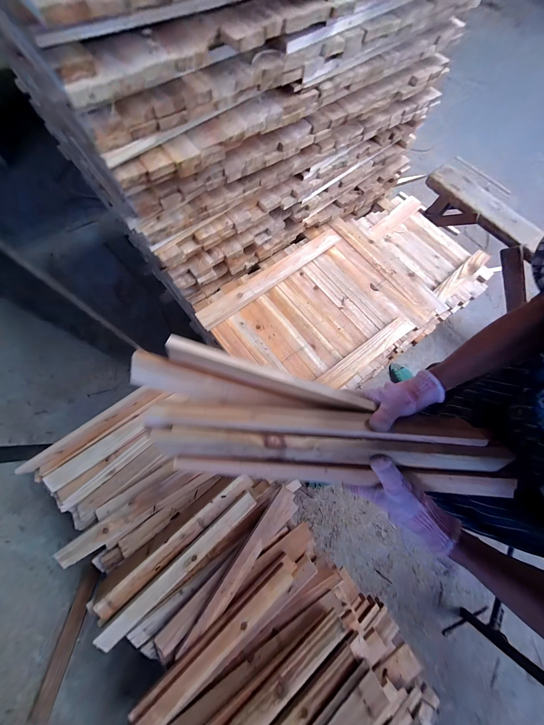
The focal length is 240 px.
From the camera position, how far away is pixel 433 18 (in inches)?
21.10

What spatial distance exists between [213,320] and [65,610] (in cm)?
112.7

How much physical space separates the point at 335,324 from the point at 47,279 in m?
0.649

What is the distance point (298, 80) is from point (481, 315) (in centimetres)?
141.8

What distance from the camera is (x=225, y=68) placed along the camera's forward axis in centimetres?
40.8

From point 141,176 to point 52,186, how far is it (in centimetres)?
188.0

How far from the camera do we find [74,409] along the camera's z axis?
101.7 centimetres

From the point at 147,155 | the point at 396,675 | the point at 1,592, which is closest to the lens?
the point at 147,155

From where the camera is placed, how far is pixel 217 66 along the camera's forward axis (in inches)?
15.99

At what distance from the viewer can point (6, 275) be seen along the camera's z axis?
11.40 inches

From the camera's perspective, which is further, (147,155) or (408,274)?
(408,274)

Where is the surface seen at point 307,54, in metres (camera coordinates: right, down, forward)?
(0.067, -0.583, 0.446)

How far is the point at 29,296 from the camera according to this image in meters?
0.325

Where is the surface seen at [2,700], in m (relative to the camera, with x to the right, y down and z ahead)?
(-0.830, 1.041, 0.725)

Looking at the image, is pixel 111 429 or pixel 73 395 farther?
pixel 73 395

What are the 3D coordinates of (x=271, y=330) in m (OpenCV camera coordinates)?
(-0.003, -0.096, 0.710)

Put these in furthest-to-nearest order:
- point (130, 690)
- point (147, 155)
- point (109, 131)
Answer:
point (130, 690)
point (147, 155)
point (109, 131)

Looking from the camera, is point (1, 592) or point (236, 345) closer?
point (236, 345)

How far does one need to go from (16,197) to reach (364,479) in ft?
7.972

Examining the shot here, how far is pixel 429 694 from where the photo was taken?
2.155 feet

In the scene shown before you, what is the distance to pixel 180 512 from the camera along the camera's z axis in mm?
740

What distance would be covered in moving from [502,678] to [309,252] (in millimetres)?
1616

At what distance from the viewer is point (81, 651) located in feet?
2.664
